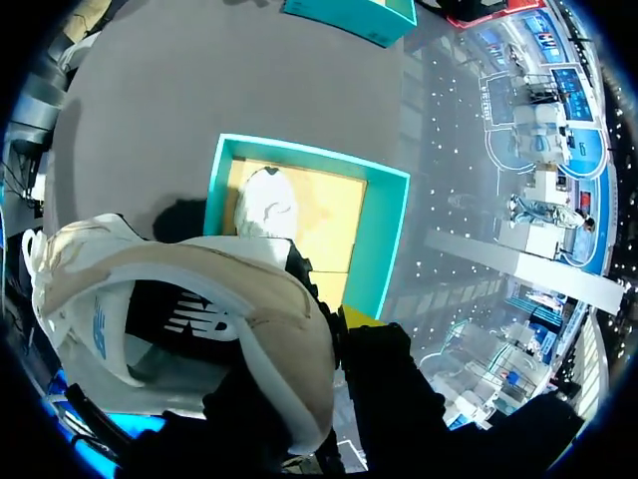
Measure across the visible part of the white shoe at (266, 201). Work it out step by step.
True size: about 9.8 cm
Endpoints: (237, 200), (296, 203)
Size in pixels = sqrt((296 - 237)^2 + (203 - 200)^2) = 59 px
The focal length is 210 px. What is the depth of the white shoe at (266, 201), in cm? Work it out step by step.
Distance from the camera = focal length * true size / size in pixels = 210 * 9.8 / 59 = 34.9 cm
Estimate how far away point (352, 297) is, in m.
0.443
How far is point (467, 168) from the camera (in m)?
0.585
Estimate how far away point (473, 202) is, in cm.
62.3
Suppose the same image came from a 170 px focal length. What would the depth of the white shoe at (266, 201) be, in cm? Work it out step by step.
Distance from the camera = focal length * true size / size in pixels = 170 * 9.8 / 59 = 28.2 cm
